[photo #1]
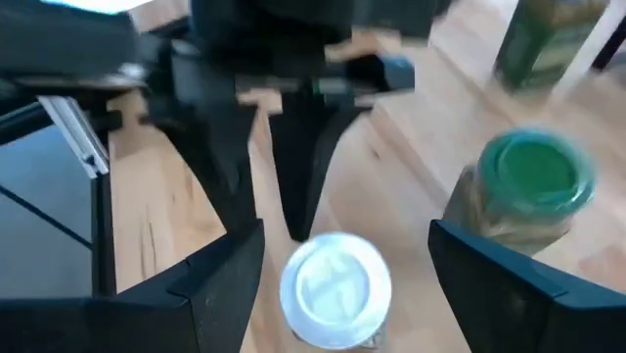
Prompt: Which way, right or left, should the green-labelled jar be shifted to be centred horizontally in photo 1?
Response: left

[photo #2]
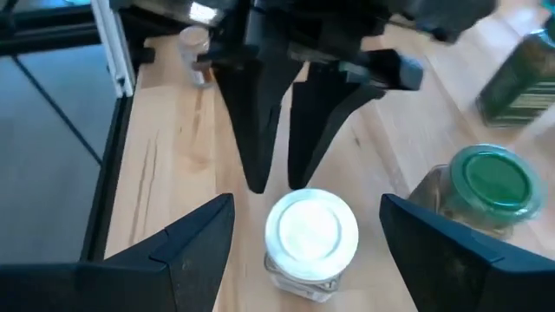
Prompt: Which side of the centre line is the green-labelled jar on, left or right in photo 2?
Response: right

